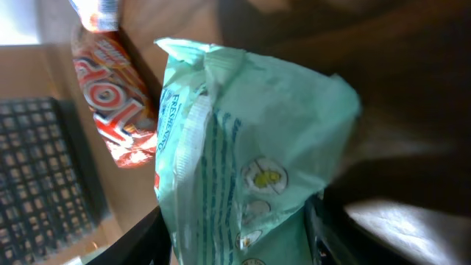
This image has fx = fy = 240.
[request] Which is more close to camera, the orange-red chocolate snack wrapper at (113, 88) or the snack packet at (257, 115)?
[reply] snack packet
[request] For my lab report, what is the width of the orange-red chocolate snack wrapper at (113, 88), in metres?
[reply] 0.040
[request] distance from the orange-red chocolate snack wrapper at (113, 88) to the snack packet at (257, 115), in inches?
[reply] 5.4
